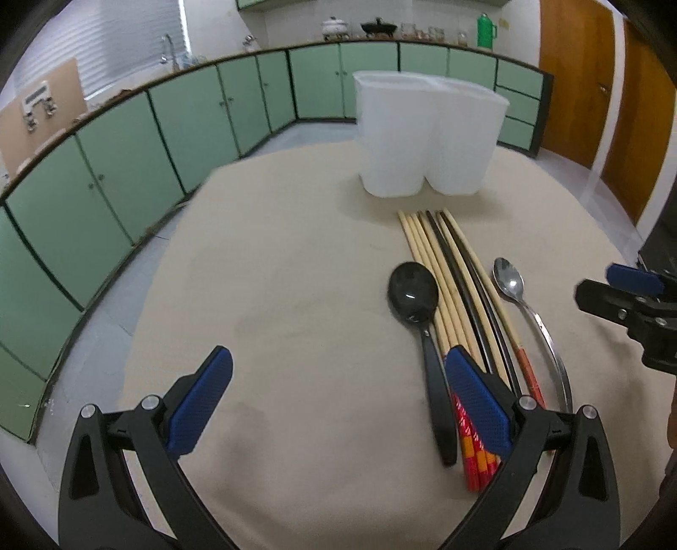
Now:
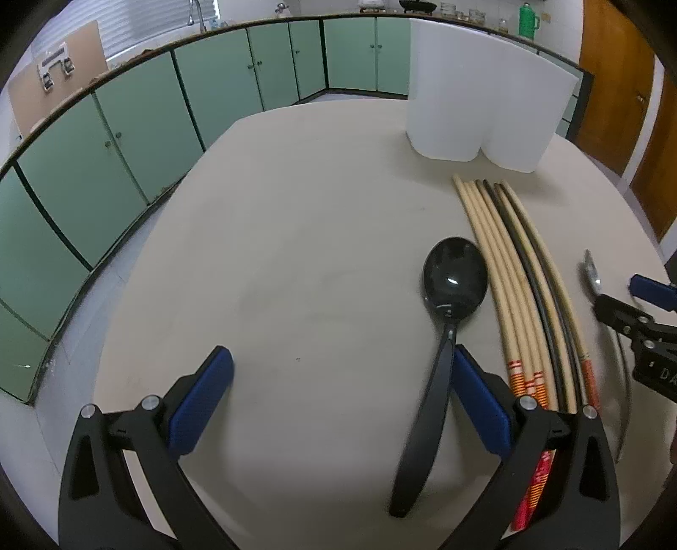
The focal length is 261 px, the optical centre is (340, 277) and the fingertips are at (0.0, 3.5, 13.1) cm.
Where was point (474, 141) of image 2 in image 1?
[418, 176]
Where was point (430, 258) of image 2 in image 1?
[392, 280]
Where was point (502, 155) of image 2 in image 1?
[445, 183]
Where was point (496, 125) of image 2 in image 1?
[436, 159]
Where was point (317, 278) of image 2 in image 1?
[295, 305]
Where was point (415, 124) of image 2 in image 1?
[365, 168]
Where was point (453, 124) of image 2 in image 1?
[396, 166]
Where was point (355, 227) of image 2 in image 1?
[320, 264]
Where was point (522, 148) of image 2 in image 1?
[462, 175]
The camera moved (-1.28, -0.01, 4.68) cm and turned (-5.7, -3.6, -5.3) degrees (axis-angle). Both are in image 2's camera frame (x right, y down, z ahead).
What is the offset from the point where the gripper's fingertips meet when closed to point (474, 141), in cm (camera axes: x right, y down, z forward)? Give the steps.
In image 1: (418, 176)
Lens distortion: too large to triangulate
Depth by eye ≈ 18.1 cm
Right of the camera ≈ 11.7 cm
Down from the camera ≈ -11.7 cm
Offset = (right, down, depth) − fingertips = (11.7, -11.7, 18.1) − (0.0, 3.5, 13.1) = (11.7, -15.2, 5.0) cm
Would the fingertips close on that exact spot? no
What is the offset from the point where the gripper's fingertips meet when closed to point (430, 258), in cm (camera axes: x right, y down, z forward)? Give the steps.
In image 1: (392, 280)
Lens distortion: too large to triangulate
Depth by eye ≈ 12.6 cm
Right of the camera ≈ 4.6 cm
Down from the camera ≈ -0.9 cm
Offset = (right, down, depth) − fingertips = (4.6, -0.9, 12.6) − (0.0, 3.5, 13.1) = (4.6, -4.4, -0.5) cm
Would the fingertips close on that exact spot? no
